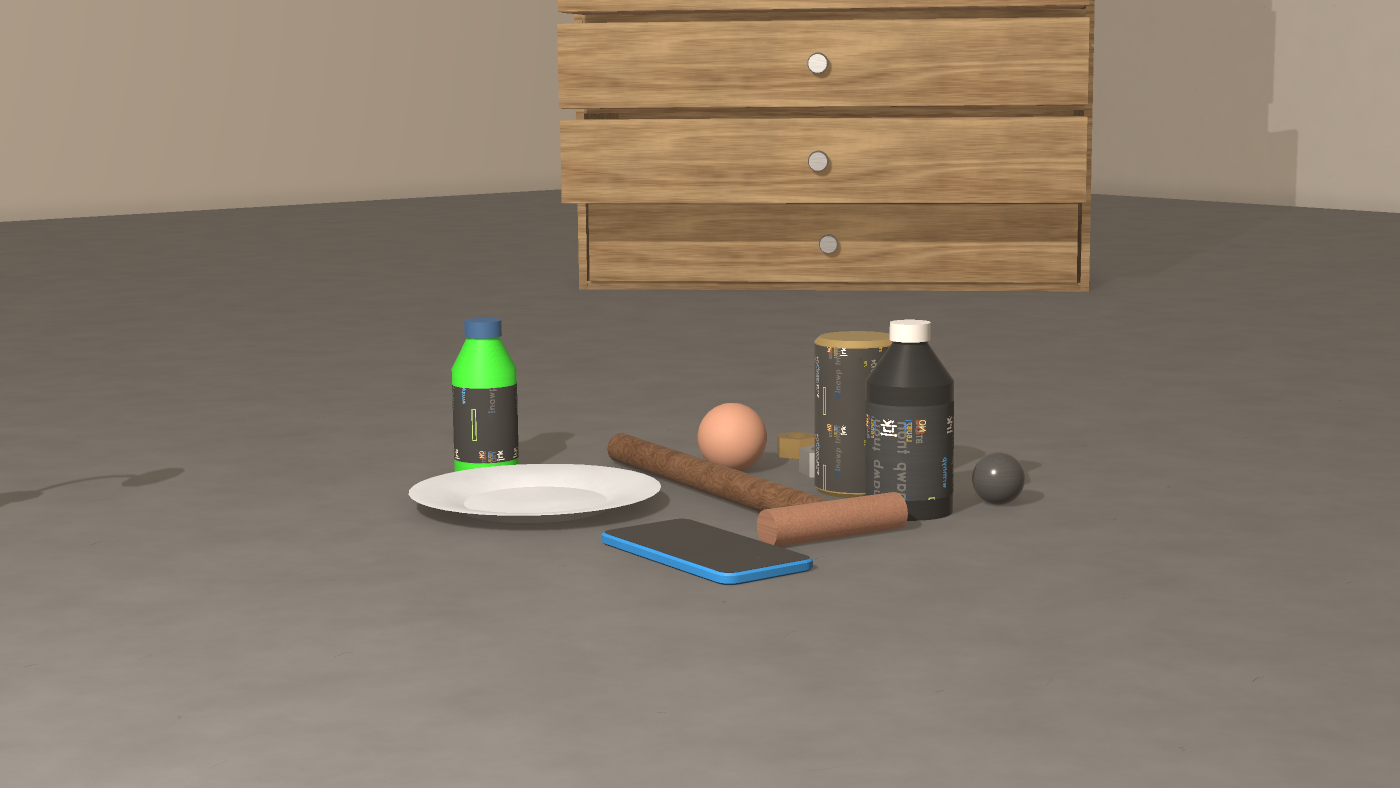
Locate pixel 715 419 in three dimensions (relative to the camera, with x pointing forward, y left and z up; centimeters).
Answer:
(170.2, -1.3, -2.1)

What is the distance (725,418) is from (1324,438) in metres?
0.547

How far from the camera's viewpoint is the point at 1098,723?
1076 mm

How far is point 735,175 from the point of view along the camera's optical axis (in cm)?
279.3

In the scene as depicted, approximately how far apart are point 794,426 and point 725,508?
35.3 cm

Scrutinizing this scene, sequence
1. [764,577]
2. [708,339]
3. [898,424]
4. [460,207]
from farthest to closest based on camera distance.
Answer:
[460,207]
[708,339]
[898,424]
[764,577]

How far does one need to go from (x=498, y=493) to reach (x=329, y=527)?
149 mm

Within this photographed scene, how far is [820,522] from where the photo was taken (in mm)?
1466

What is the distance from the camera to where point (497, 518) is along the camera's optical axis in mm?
1544

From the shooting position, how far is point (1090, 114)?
9.596 feet

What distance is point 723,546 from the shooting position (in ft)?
4.697

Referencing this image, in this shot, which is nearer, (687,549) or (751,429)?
(687,549)

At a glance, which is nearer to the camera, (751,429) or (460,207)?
(751,429)

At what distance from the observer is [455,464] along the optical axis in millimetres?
1712

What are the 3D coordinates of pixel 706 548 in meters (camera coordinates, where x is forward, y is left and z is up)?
(1.426, -0.004, -0.105)

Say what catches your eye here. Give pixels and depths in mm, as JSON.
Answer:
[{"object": "phone", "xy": [707, 551], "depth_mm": 1418}]

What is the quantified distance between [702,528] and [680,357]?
0.894m

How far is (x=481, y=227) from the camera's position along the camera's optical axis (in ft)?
13.616
